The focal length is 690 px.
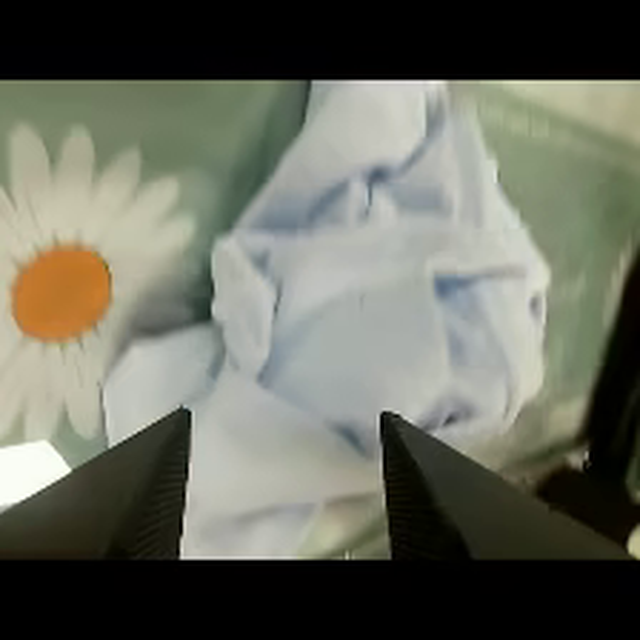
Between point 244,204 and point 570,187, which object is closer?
point 244,204

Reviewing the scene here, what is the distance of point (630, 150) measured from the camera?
587 millimetres

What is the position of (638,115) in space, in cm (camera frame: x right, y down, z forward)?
(28.5, -18.1, 57.6)

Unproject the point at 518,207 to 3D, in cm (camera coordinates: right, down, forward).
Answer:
(15.2, -8.6, 47.3)

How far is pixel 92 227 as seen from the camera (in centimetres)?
24.5

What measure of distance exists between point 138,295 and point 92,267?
0.02 metres

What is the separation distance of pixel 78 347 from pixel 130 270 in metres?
0.04

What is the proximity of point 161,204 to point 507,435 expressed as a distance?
1.385ft

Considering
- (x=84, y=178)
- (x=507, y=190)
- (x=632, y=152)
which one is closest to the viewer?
(x=84, y=178)

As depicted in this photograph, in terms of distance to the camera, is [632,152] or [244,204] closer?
[244,204]

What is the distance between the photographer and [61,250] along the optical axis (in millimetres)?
239

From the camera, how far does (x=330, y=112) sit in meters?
0.29

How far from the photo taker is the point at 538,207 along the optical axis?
0.49 meters

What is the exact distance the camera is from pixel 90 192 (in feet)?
0.79

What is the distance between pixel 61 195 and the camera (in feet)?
0.77

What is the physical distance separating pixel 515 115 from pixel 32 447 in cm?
34.8

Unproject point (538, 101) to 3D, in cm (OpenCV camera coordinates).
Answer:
(15.7, -15.1, 45.0)

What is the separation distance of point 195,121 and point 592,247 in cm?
44.4

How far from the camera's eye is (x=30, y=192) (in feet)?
0.74

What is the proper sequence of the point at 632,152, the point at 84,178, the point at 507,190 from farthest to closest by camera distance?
the point at 632,152 > the point at 507,190 > the point at 84,178

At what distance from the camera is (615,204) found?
1.985 ft

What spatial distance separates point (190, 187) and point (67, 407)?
0.10 meters

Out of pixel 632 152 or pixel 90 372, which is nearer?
pixel 90 372
